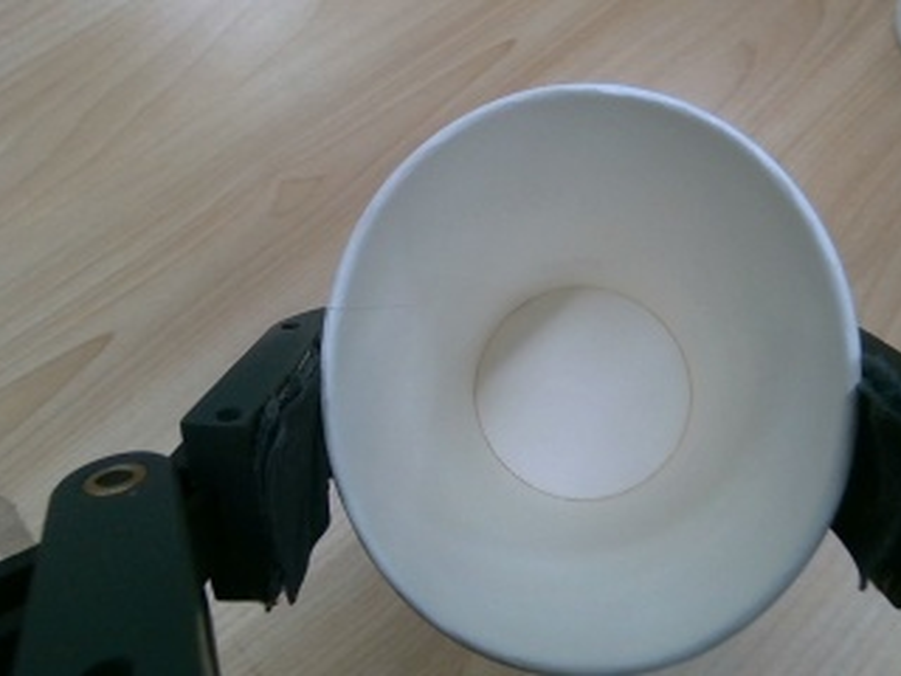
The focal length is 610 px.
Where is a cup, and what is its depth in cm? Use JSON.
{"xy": [589, 381], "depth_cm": 12.8}
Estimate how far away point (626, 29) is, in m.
0.240
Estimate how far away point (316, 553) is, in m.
0.177
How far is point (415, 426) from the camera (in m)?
0.100
